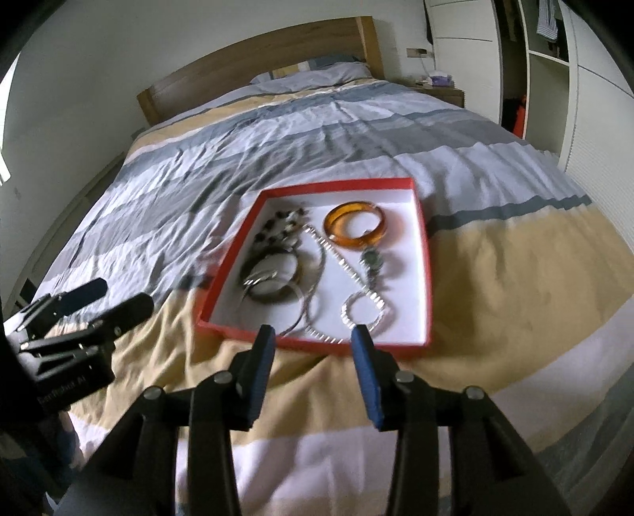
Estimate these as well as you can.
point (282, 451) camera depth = 5.4 inches
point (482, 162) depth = 12.1 inches
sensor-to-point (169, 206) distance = 18.2 inches
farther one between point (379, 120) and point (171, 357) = Point (379, 120)
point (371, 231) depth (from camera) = 10.6 inches
